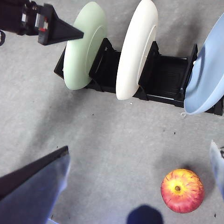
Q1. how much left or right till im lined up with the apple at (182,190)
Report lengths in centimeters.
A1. right: 6.7

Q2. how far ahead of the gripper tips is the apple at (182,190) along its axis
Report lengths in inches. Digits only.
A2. 6.2

